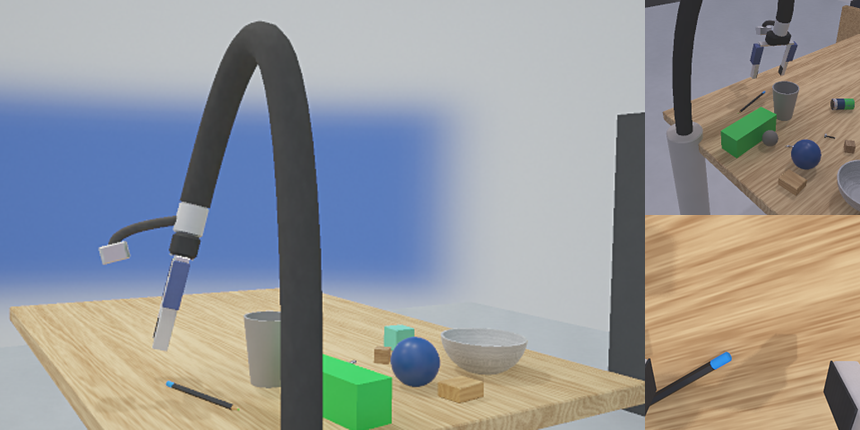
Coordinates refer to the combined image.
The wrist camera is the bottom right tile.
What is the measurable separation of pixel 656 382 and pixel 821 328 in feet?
0.42

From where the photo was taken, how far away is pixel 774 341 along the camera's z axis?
17.1 cm

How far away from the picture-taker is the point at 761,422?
188mm

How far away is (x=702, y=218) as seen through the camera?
0.15 m

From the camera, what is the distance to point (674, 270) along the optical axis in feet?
0.53

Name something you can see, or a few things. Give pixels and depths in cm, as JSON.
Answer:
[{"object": "pencil", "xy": [692, 376], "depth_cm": 17.3}]

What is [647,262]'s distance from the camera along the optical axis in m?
0.16

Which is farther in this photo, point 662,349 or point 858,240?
point 662,349

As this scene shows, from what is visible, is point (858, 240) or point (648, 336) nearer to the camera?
point (858, 240)

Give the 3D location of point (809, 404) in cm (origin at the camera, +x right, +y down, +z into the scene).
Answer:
(4.2, 6.0, 18.2)

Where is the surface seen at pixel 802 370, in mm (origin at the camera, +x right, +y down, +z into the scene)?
(36, 34, 175)

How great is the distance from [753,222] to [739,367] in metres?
0.10

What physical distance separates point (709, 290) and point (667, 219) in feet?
0.17

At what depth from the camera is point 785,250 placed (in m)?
0.15

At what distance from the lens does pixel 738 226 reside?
0.15 metres

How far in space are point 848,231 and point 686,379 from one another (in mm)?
145

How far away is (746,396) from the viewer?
183mm
